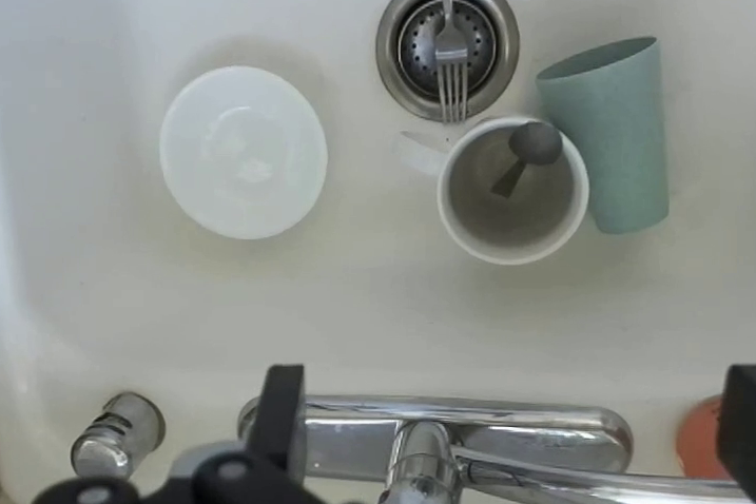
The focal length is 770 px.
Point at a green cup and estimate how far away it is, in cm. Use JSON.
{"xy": [602, 85], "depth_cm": 53.6}
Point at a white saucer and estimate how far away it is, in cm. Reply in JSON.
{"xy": [241, 133], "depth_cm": 63.4}
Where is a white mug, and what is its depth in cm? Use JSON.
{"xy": [518, 228], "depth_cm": 57.4}
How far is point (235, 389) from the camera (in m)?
0.52
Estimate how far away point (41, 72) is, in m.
0.53
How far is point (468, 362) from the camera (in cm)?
52.8
